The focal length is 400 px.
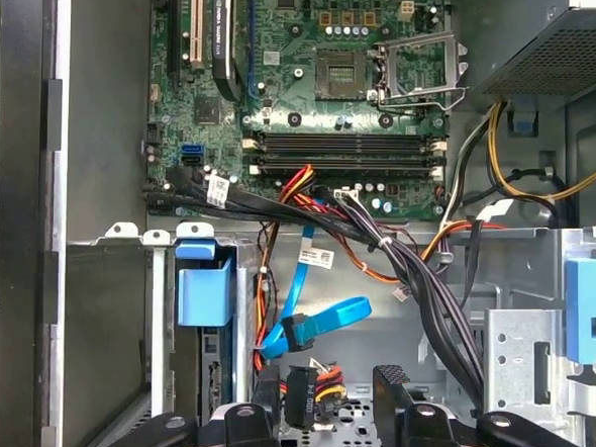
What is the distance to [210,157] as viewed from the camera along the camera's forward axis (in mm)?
329

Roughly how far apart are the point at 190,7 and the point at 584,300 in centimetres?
33.6

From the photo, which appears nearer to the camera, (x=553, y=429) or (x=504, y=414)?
(x=504, y=414)

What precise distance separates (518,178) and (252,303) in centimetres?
25.0

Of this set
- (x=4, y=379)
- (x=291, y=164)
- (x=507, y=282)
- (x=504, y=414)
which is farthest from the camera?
(x=291, y=164)

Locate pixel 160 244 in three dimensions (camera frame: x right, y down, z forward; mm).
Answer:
(-64, 10, 185)

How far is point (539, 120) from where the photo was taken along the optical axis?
13.35 inches

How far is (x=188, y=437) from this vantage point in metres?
0.099

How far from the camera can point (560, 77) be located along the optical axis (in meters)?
0.269

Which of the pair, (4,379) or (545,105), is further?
(545,105)

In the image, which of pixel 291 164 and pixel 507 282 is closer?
pixel 507 282

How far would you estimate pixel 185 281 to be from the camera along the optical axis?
0.186 m

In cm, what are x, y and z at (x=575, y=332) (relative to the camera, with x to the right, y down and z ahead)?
(12.2, 4.8, 17.3)

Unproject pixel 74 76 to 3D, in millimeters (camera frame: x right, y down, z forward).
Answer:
(-111, -73, 200)

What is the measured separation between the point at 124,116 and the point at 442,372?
321 millimetres

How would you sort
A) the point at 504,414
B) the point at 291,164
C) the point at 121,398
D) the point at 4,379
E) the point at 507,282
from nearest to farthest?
the point at 504,414 < the point at 4,379 < the point at 507,282 < the point at 121,398 < the point at 291,164

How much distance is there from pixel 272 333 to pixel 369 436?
0.099 m

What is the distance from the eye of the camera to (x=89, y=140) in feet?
0.721

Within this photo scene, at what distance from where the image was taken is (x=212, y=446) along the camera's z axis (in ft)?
0.325

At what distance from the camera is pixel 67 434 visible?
0.198 metres

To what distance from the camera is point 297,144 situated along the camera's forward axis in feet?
1.050

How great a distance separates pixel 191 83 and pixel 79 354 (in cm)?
21.9

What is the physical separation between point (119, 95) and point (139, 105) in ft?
0.140
